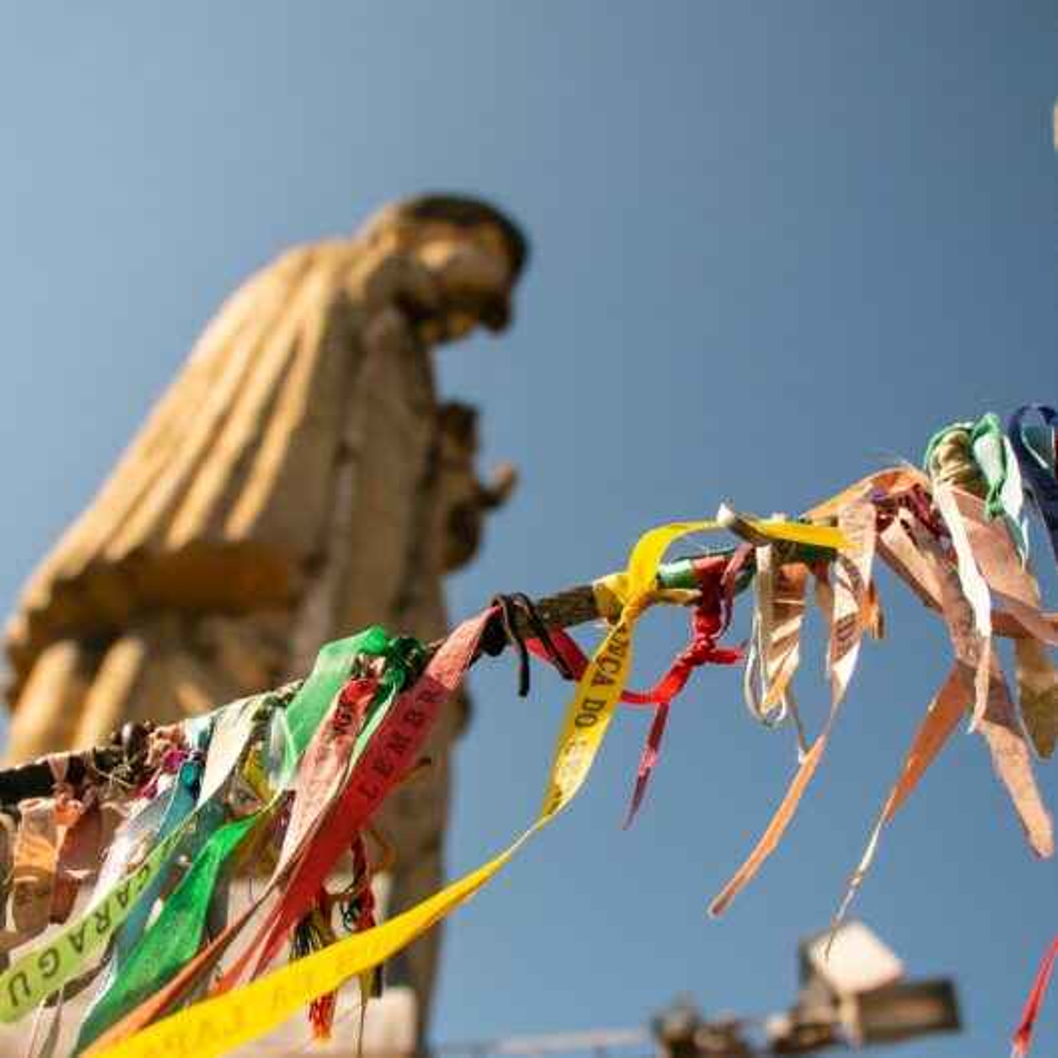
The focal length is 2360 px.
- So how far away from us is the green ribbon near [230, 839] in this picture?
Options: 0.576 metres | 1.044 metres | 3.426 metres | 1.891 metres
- 0.576 metres
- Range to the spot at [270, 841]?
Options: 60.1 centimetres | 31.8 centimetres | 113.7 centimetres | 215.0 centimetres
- 60.1 centimetres
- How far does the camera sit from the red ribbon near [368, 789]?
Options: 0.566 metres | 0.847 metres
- 0.566 metres
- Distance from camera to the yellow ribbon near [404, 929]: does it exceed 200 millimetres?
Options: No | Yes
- Yes
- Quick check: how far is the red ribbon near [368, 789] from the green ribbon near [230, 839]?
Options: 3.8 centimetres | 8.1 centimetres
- 3.8 centimetres
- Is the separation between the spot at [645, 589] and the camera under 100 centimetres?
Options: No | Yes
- Yes
